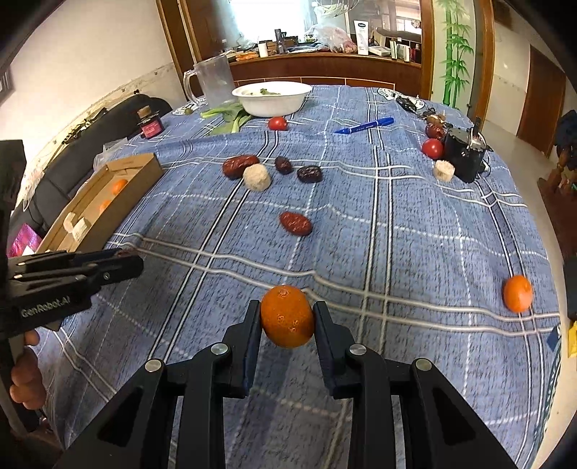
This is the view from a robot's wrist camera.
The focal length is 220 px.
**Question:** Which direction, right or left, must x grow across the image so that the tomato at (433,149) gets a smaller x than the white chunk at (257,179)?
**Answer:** left

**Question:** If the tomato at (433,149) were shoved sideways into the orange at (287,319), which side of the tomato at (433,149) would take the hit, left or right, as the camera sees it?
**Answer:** left

